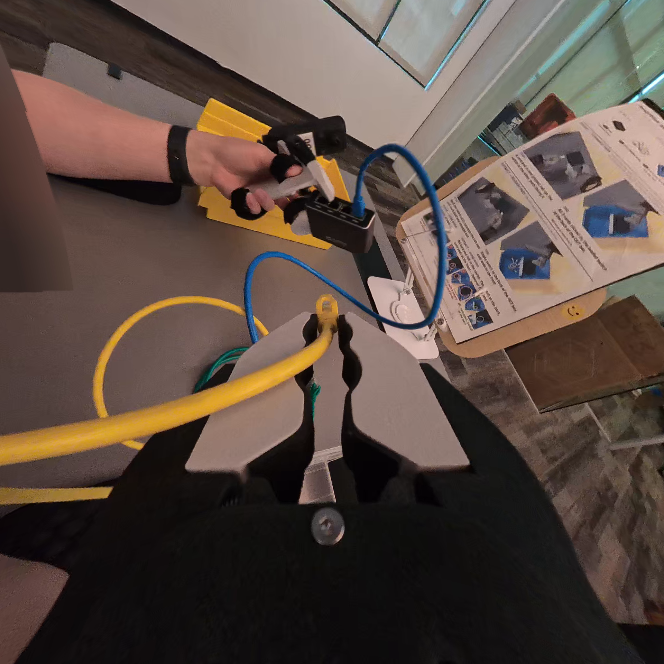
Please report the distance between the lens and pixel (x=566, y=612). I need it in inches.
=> 1.6in
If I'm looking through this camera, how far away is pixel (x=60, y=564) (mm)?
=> 227mm
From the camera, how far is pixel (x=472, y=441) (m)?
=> 0.069m
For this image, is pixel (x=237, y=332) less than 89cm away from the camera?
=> Yes
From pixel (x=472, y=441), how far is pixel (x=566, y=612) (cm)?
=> 3.2cm
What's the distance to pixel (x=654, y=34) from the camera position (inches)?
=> 121.1in
